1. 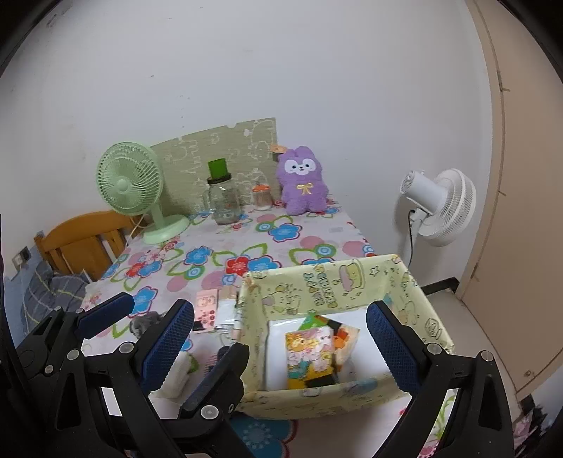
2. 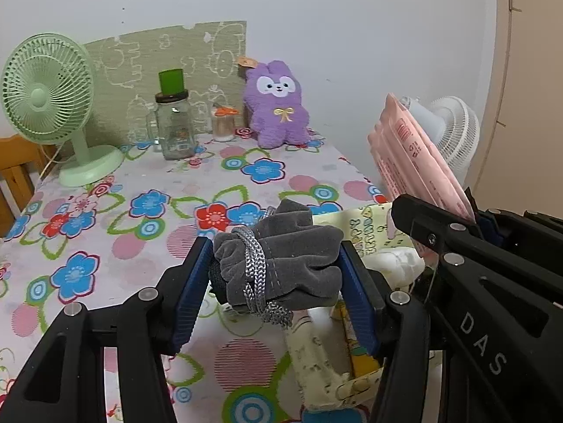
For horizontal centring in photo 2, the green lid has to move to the right.
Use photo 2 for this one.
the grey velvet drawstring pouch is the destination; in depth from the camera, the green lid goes closer
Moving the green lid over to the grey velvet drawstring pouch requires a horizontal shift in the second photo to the right.
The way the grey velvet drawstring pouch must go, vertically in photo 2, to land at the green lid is up.
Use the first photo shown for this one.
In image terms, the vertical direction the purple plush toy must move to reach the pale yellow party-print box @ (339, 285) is down.
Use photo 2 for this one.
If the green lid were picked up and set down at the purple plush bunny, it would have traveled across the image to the right.
